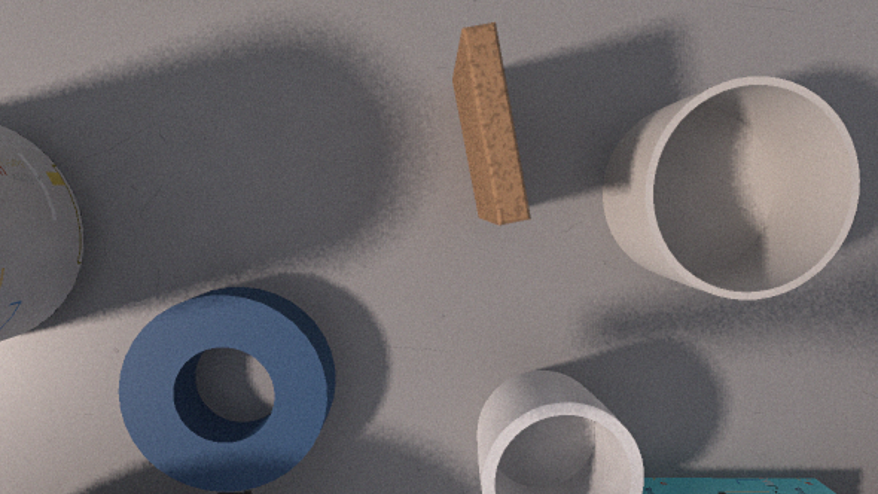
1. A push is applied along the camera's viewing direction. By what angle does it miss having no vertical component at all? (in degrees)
85 deg
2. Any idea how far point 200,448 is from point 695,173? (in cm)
19 centimetres
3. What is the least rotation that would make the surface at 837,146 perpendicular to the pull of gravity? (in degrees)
89 deg
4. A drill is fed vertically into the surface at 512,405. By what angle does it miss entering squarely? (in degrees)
88 deg
